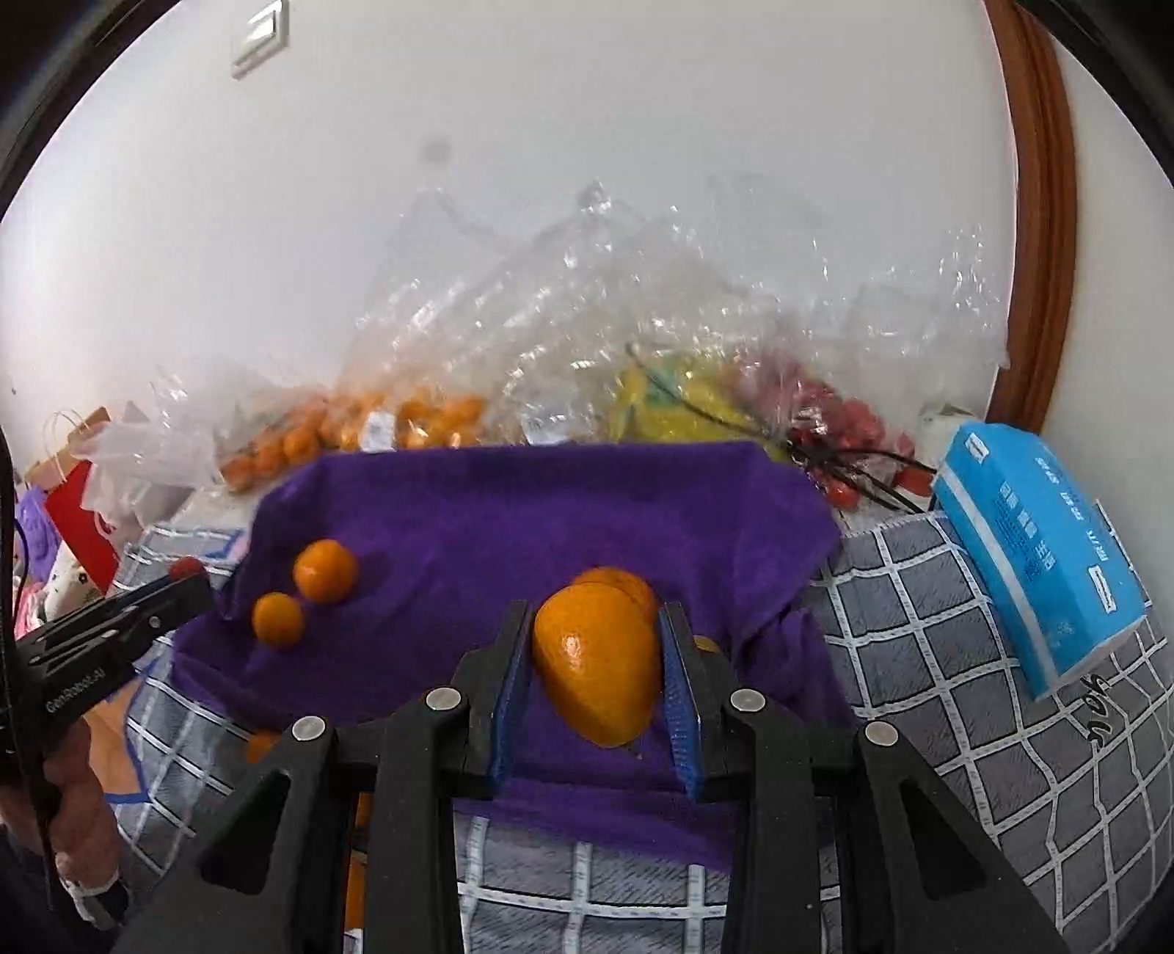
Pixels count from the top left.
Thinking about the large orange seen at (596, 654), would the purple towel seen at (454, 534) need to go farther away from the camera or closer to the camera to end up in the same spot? closer
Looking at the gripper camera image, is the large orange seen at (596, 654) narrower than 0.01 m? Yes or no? no
